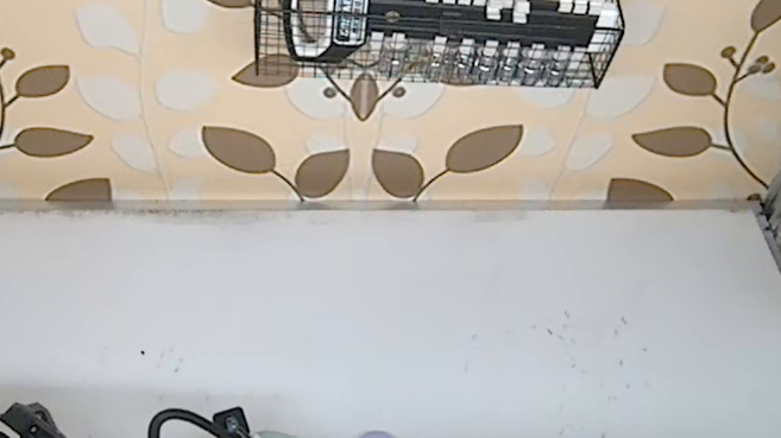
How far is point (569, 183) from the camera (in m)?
1.229
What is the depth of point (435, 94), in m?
1.124
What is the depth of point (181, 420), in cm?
78.0
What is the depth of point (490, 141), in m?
1.176
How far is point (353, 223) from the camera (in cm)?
122.0
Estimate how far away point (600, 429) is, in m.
0.999
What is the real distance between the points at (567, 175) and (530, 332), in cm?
26.7
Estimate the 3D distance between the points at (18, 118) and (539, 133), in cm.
69.0
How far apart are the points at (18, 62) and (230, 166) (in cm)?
30.3
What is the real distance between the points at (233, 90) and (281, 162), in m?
0.138
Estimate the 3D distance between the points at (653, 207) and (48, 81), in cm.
84.7
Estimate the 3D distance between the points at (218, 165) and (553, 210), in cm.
47.3
